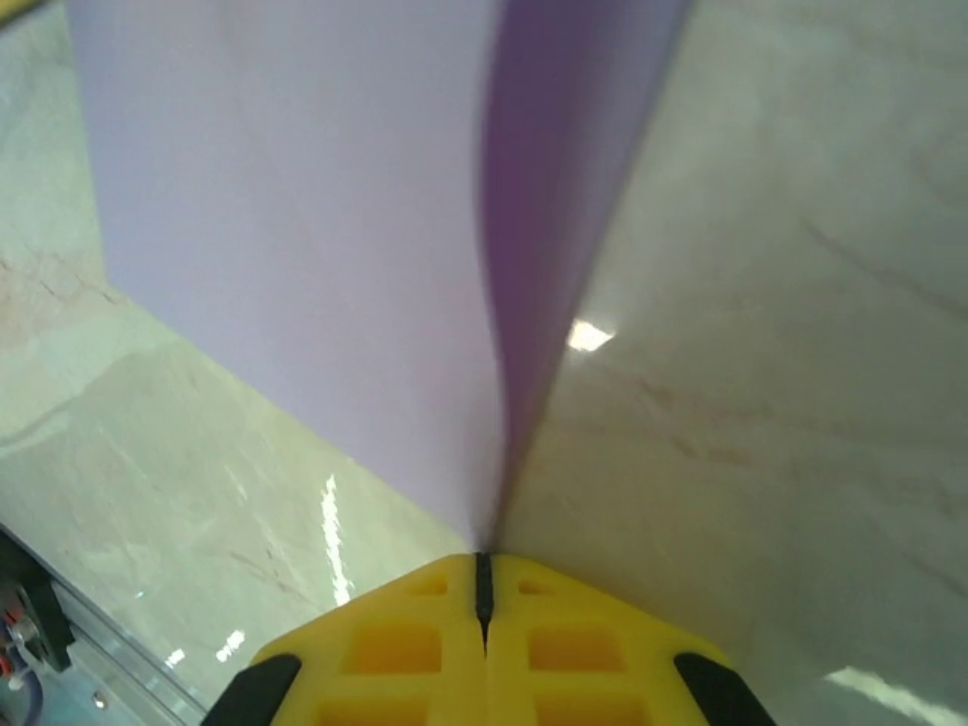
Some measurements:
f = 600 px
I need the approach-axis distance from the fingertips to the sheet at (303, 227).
0.019 m.
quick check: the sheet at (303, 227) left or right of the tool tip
Left.
